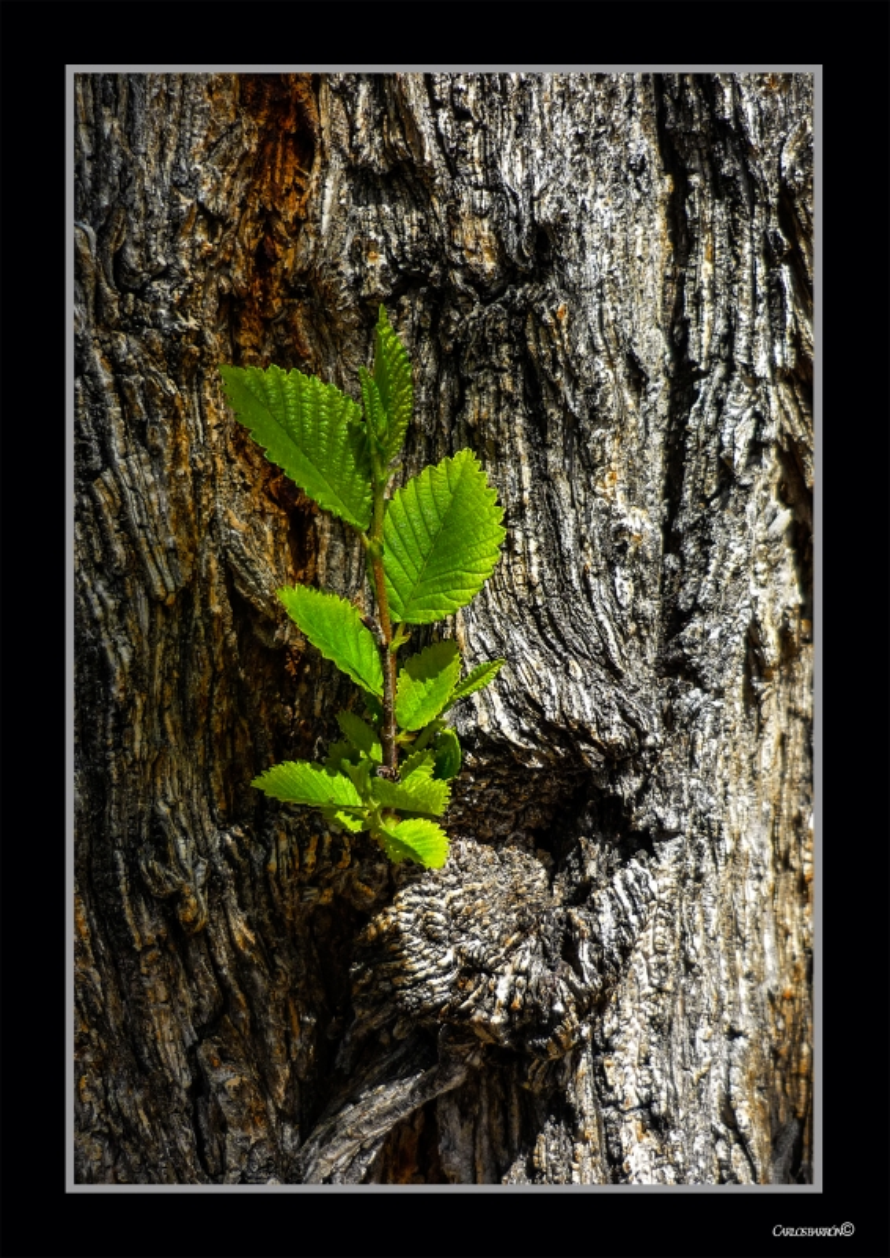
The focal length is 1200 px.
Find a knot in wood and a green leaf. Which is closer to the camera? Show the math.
Knot in wood: at (497, 950), depth ≈ 39.1 cm
Green leaf: at (441, 540), depth ≈ 35.5 cm
Compare the depths: 35.5 < 39.1
Closer: green leaf
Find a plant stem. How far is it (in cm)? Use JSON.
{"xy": [384, 623], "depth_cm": 36.3}
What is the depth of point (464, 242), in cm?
39.6
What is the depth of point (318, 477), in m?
0.35
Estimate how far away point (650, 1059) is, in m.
0.41
